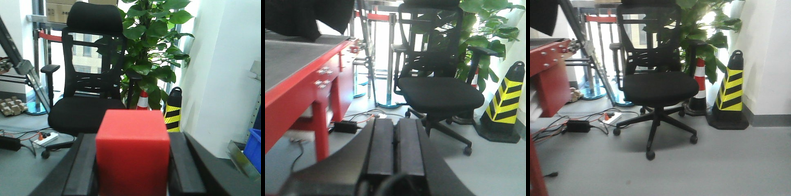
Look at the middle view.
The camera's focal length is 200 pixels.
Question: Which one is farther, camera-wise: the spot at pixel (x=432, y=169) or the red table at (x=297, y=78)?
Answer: The red table at (x=297, y=78) is further away.

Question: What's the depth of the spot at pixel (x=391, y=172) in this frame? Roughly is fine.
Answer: Depth: 7 cm.

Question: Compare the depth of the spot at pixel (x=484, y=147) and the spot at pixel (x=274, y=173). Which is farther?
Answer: The spot at pixel (x=484, y=147) is the farther one.

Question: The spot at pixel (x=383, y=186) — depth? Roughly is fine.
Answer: That's 7 cm.

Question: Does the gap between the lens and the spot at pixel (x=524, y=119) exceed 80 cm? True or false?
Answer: True

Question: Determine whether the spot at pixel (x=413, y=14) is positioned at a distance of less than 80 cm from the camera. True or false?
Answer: False

